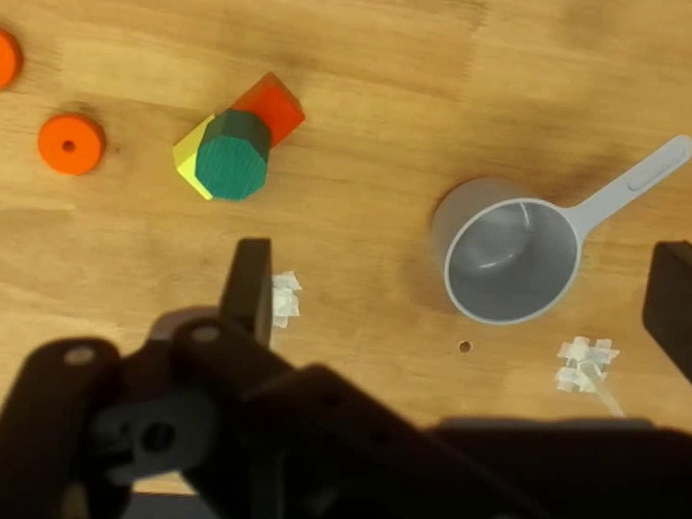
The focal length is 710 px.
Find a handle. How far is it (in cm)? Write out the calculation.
Position in the image: (646, 174)
Opposite edges: (573, 225), (690, 138)
Size in the image = sqrt((690 - 573)^2 + (225 - 138)^2) = 146 px
True size: about 8.5 cm
Depth = focal length * true size / size in the image = 710 * 8.5 / 146 = 41.3 cm
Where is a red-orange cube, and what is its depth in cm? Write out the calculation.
Position in the image: (269, 102)
Opposite edges: (251, 89), (292, 130)
Size in the image = sqrt((292 - 251)^2 + (130 - 89)^2) = 58 px
True size: about 3.3 cm
Depth = focal length * true size / size in the image = 710 * 3.3 / 58 = 40.4 cm
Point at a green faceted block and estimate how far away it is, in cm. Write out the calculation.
Position in the image: (231, 160)
Opposite edges: (226, 198), (239, 110)
Size in the image = sqrt((239 - 226)^2 + (198 - 110)^2) = 89 px
True size: about 5.0 cm
Depth = focal length * true size / size in the image = 710 * 5.0 / 89 = 39.9 cm
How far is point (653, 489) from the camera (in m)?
0.084
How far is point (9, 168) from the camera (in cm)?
42.4
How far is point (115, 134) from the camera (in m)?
0.426
